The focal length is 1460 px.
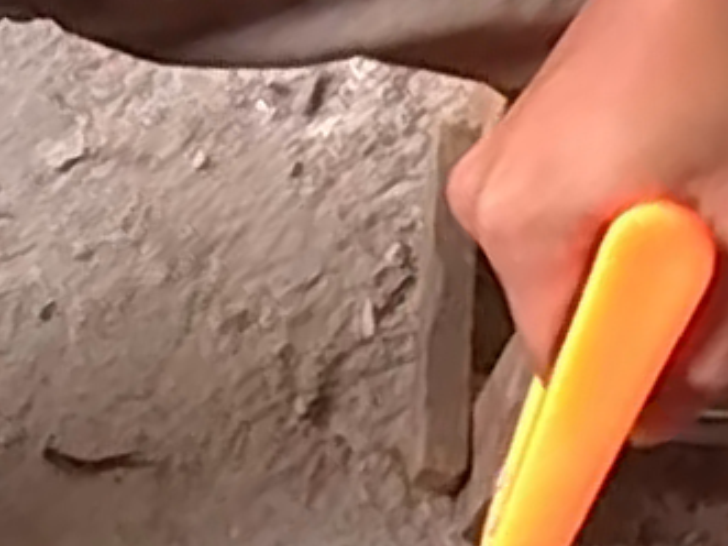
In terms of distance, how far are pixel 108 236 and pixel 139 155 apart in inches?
1.82

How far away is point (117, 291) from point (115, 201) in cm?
4.8

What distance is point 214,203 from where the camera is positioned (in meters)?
0.700

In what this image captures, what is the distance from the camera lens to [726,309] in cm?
31.4

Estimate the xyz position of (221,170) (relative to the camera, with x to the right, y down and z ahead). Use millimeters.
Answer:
(-70, -50, 708)

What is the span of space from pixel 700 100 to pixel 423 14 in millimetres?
121

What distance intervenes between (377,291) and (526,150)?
14.40 inches

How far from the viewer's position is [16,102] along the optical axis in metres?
0.707

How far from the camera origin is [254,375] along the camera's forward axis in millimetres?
665

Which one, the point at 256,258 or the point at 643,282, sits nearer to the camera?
the point at 643,282

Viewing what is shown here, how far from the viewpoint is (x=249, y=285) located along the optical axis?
0.682 meters

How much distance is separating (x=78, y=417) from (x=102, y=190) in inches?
4.55

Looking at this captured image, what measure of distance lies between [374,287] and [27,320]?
163 millimetres

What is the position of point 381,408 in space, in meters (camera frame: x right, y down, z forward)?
(0.008, 0.062, 0.665)

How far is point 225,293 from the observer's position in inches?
26.75

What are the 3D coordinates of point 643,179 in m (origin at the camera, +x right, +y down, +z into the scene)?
(0.059, -0.020, 0.316)

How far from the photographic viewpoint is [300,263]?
27.20 inches

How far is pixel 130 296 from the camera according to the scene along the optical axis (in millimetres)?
671

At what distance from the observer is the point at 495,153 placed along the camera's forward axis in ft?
1.100
